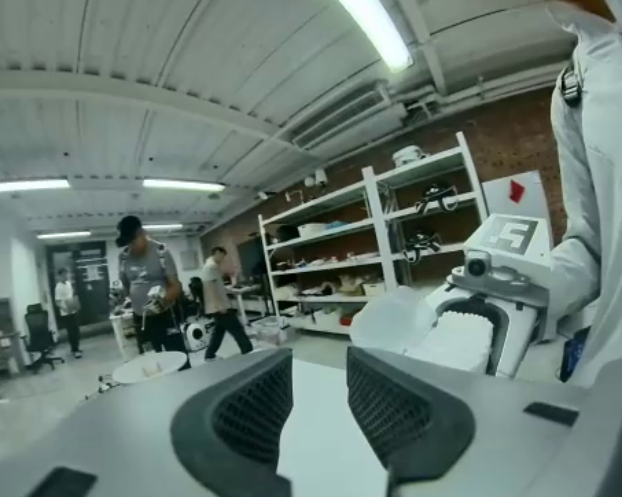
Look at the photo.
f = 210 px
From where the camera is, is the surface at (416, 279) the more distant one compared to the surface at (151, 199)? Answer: No.
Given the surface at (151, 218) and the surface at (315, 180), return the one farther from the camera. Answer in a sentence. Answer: The surface at (151, 218) is farther.
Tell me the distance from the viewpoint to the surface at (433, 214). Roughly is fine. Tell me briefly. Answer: 2.5m or so.
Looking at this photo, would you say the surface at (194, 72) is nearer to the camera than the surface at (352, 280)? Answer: Yes.
